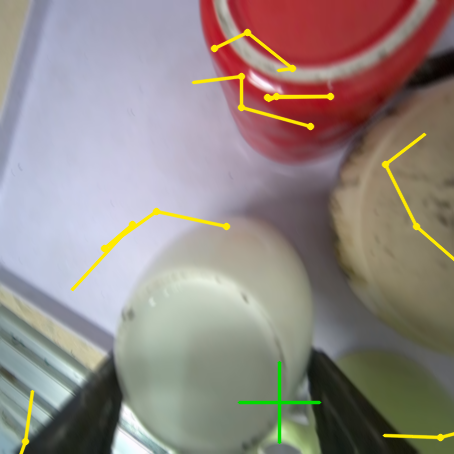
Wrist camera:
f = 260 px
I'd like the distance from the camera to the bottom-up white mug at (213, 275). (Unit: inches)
Depth: 2.8 inches.
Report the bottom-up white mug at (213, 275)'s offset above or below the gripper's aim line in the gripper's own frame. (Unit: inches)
I'd say 1.7 inches up.
